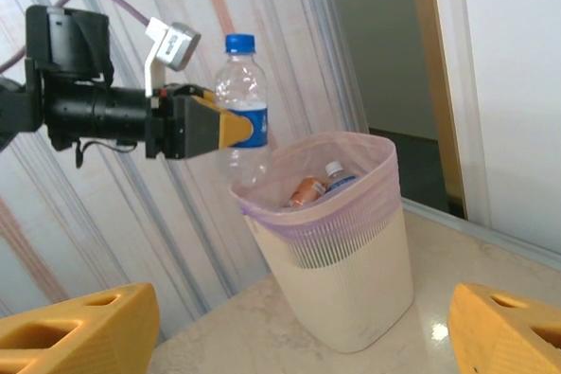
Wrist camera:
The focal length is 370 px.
distance from fingertips to the held bottle at (241, 107) (mm) = 306
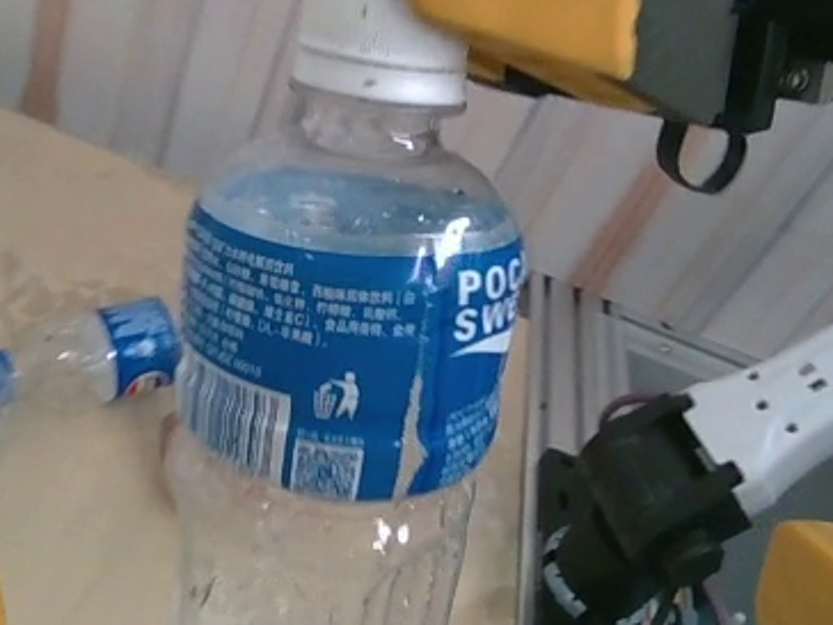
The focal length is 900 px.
distance from fingertips to the blue-labelled bottle at (353, 362) (mm) = 59
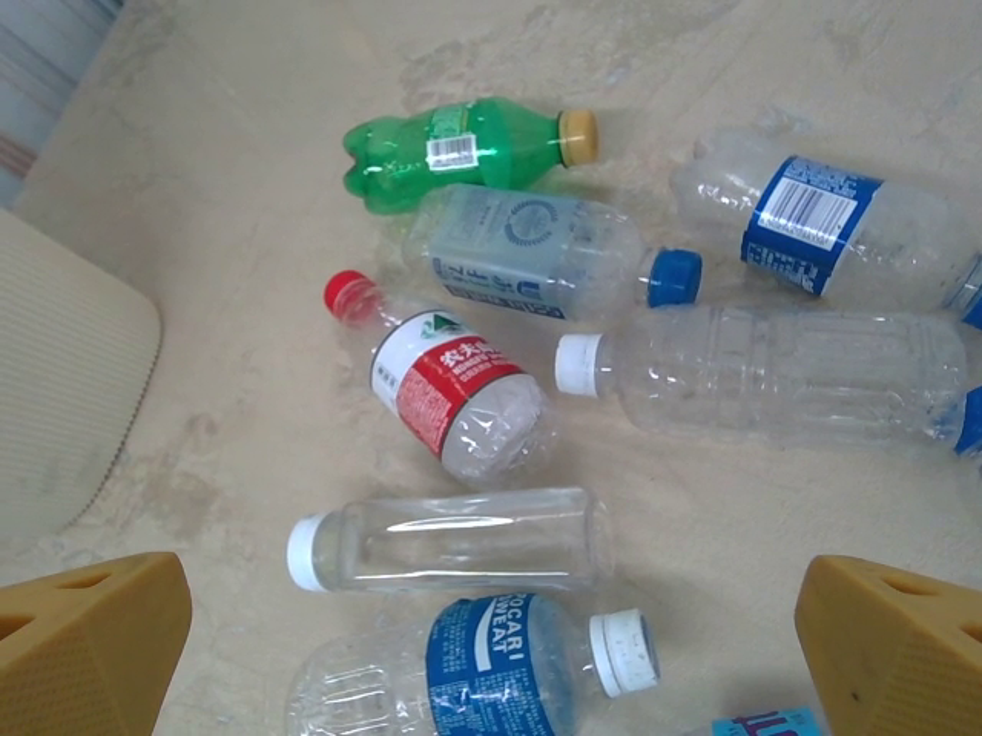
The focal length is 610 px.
distance from fingertips to the yellow-capped green bottle at (462, 146) (mm) = 303
